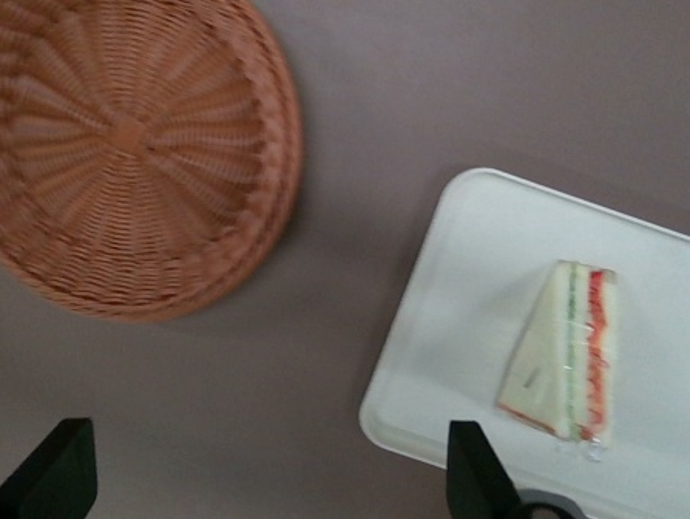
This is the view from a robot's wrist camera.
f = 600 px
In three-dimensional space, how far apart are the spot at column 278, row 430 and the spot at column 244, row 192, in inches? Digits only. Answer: 8.9
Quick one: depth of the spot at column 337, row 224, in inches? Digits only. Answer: 20.0
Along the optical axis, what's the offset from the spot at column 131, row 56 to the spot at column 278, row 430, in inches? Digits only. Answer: 3.6
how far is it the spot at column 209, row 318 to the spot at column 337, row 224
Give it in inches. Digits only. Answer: 5.7
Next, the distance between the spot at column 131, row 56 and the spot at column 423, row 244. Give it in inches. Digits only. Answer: 11.2
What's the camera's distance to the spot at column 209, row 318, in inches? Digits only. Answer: 21.1
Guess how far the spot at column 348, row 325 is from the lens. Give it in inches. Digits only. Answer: 20.9
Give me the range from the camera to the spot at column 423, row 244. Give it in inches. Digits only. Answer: 20.0
